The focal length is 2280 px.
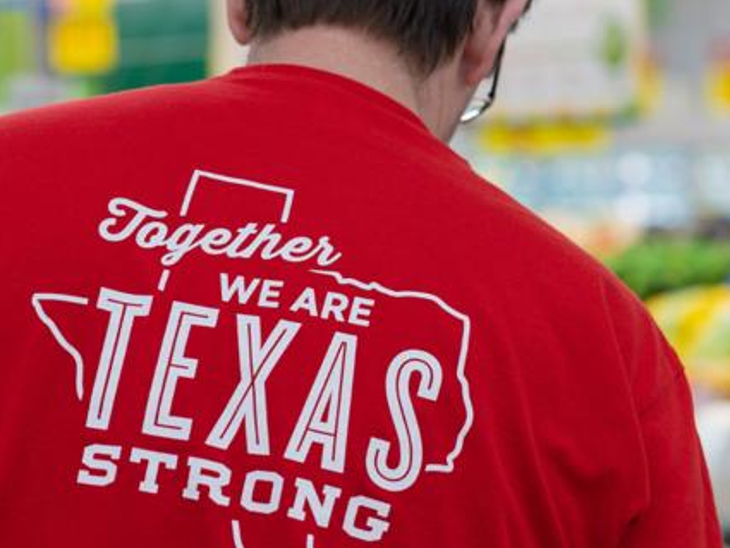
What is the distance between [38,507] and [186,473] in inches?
3.7

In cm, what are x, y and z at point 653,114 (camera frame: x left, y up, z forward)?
(-245, 136, 1931)

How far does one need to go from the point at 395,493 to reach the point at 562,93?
5.94 meters

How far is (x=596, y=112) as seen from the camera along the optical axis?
23.7 ft

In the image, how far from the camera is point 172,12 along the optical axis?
961cm

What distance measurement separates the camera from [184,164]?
144 cm

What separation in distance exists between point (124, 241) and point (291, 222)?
103 mm

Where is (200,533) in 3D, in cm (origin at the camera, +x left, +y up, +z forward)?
(10, -15, 137)

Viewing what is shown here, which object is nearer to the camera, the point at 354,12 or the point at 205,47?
the point at 354,12

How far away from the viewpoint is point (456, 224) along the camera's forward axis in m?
1.43

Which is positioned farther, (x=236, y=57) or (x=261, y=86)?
(x=236, y=57)

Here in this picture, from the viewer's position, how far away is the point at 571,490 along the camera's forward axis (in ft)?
4.73

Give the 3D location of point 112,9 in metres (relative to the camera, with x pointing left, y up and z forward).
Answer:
(1.12, 1.17, 10.12)

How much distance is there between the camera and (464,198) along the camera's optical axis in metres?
1.45

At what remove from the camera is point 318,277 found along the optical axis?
140cm

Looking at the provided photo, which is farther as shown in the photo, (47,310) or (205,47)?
(205,47)

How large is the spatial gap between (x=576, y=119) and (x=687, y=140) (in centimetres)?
1106

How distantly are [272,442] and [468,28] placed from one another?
324mm

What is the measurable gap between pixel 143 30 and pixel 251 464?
8.52 meters

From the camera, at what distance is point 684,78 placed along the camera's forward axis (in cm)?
2414

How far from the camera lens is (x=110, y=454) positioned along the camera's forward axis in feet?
4.54
